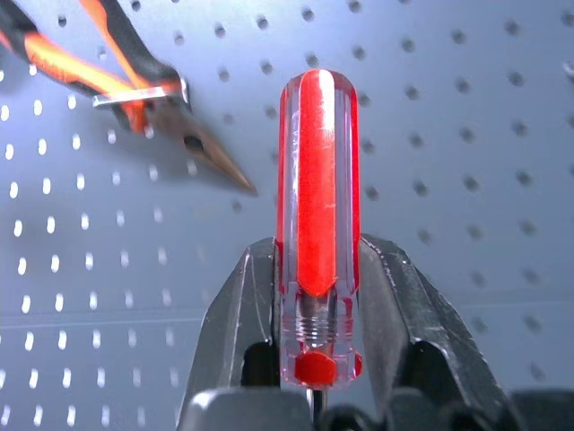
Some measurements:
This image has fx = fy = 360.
Which is closer to where the photo was taken from, the spot at pixel (x=46, y=380) or the spot at pixel (x=473, y=231)? spot at pixel (x=473, y=231)
Is the spot at pixel (x=405, y=351) more remote from the camera than the spot at pixel (x=452, y=109)? Reply YES or NO. NO
Report the depth value at the spot at pixel (x=491, y=259). Use cm. A rough figure will do. 16
What depth does the camera see the spot at pixel (x=180, y=286) at? Use cm. A rough figure will do. 19
I'm wondering how far the spot at pixel (x=473, y=231) is from the spot at pixel (x=460, y=63). Use cm. A rough figure will do. 8
Depth estimate for the spot at pixel (x=460, y=63), please. Use cm. A rough figure will do. 17
how far away is the spot at pixel (x=452, y=109) from the spot at pixel (x=405, y=351)
Use cm. A rough figure will do. 15
